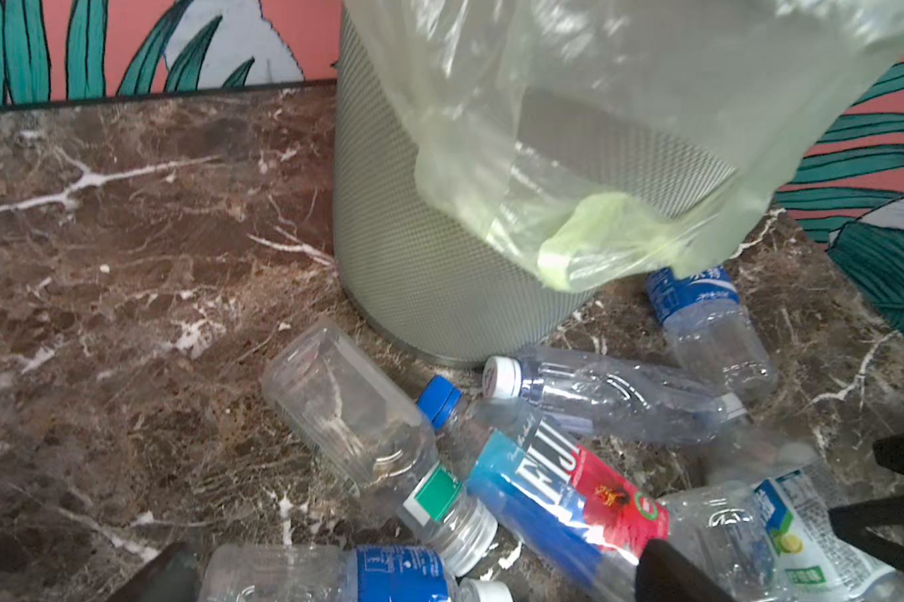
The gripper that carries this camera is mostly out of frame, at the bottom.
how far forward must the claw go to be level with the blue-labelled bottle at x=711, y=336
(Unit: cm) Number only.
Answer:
25.5
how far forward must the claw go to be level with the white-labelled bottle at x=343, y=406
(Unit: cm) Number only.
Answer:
15.4
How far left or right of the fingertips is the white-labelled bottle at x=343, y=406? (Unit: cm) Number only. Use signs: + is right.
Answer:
-3.9
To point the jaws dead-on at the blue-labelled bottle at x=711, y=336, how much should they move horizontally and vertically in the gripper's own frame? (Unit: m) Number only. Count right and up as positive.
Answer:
[0.250, -0.097]
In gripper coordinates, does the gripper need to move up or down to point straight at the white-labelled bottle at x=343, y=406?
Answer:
down
